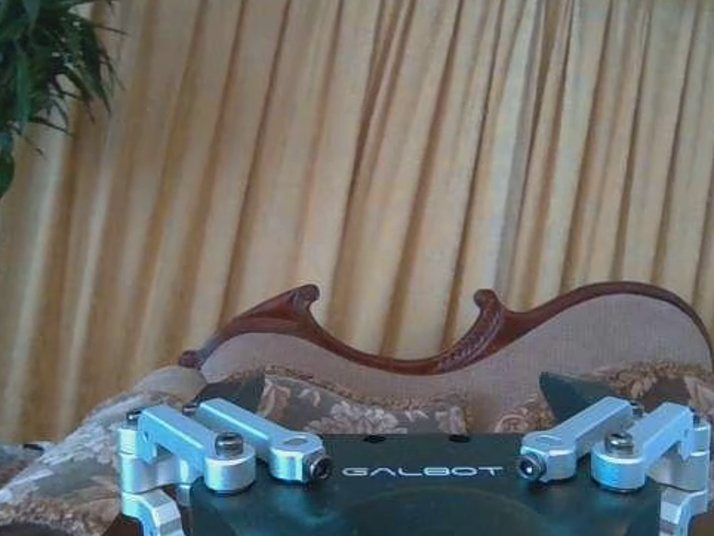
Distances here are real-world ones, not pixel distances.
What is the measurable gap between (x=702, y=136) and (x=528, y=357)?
1.420 metres

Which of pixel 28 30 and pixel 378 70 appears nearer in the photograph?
pixel 28 30

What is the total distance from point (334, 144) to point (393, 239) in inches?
17.36

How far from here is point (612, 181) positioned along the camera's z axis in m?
2.428

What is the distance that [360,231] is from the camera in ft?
7.701

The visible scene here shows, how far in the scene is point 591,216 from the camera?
7.978 feet

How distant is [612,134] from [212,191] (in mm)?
1671

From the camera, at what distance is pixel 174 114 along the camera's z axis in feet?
7.379

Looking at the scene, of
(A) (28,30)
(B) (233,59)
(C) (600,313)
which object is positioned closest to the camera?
(A) (28,30)

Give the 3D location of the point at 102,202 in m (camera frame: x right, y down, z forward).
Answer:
(-0.961, -0.251, 2.224)

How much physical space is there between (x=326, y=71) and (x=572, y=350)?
1.396 meters

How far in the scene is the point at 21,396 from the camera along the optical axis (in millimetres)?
2218

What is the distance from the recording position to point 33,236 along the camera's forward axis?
220.0 centimetres

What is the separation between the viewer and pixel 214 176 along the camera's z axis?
2275mm

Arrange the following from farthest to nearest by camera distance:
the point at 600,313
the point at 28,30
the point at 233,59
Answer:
the point at 233,59 → the point at 600,313 → the point at 28,30

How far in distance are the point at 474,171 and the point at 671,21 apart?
1102 millimetres

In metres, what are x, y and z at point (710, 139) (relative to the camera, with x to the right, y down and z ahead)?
(1.520, -0.552, 2.439)

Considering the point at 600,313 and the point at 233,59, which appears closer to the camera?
the point at 600,313

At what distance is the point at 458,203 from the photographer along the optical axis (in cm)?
233.0

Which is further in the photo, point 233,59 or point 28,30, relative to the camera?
point 233,59

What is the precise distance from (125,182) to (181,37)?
60.1cm

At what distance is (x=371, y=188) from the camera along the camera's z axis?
2350 mm

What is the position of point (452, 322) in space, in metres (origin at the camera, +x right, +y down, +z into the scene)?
(0.381, 0.214, 2.334)
